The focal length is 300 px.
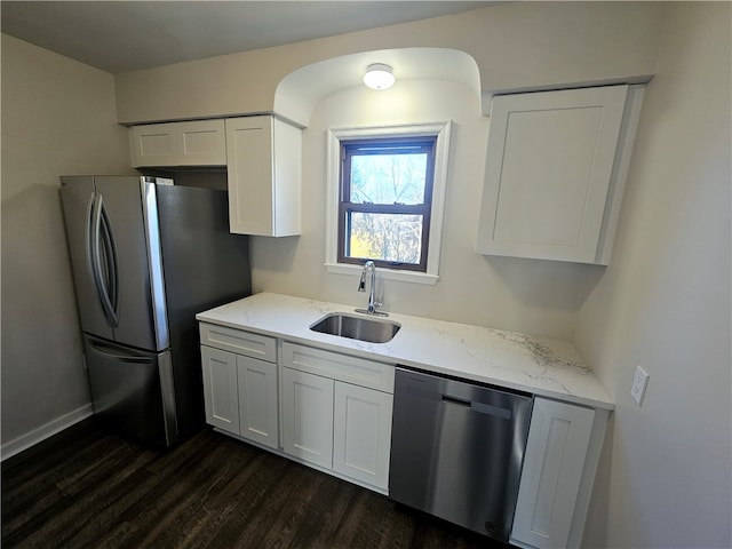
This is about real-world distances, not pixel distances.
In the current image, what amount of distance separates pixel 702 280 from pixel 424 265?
1.31m

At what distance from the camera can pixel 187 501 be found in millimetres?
1599

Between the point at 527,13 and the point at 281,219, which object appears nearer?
the point at 527,13

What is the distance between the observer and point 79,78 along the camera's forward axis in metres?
1.97

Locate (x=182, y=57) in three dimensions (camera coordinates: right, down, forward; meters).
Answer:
(-1.16, -1.37, 1.88)

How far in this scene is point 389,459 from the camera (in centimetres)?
155

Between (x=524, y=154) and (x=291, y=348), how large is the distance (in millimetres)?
1547

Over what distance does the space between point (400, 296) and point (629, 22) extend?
1.65 m

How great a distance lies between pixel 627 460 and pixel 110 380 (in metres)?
2.80

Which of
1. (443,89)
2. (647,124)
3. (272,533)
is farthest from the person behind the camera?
(443,89)

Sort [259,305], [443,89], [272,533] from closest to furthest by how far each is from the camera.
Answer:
1. [272,533]
2. [443,89]
3. [259,305]

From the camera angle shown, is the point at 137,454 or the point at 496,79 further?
the point at 137,454

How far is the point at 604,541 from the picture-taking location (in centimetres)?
112

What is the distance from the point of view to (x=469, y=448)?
4.46 ft

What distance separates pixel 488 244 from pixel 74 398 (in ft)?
9.80

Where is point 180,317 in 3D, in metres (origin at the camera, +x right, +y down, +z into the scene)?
(-1.17, 0.27, 1.87)

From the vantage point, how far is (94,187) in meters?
1.70

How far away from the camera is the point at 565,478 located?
4.16 ft

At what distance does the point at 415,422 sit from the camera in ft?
4.71

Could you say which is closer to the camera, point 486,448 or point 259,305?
point 486,448

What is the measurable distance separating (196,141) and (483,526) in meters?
2.79

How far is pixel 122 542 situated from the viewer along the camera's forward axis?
4.55ft

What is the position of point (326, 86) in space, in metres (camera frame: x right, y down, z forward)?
(-0.25, -1.20, 1.91)
